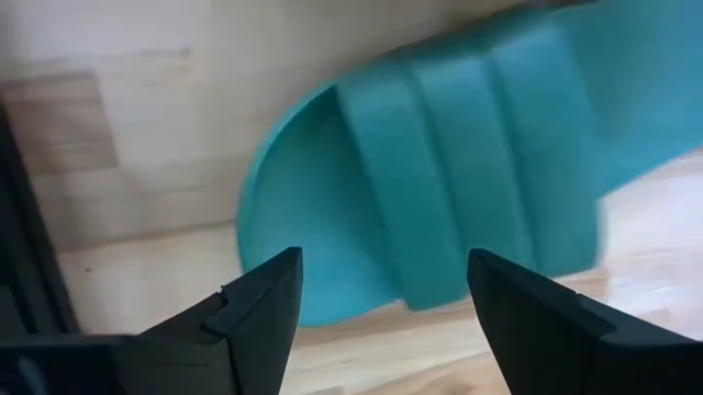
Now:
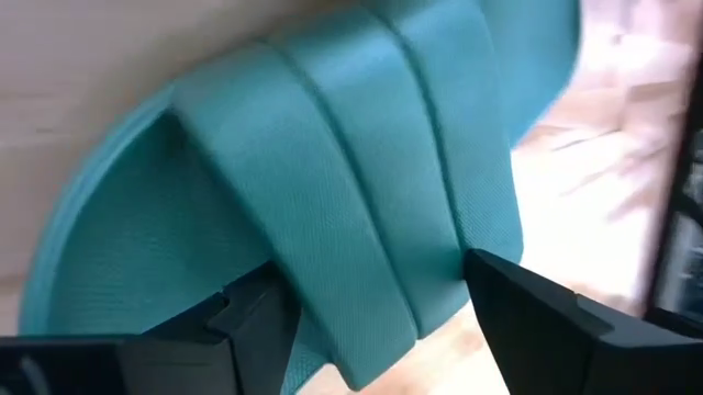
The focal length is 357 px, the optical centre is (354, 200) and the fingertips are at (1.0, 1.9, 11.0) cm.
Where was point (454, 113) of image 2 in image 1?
[531, 128]
